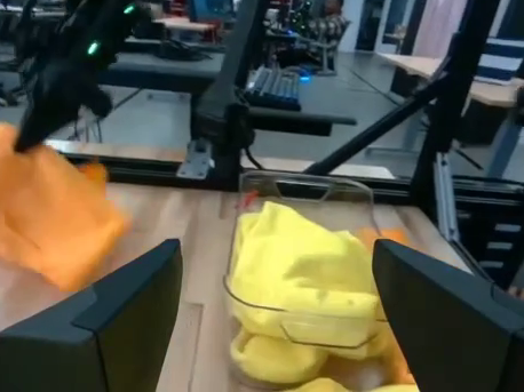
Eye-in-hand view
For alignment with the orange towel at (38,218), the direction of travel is left.
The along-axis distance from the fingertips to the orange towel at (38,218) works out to 27.4 cm.
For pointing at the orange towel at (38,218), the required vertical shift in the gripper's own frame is down.
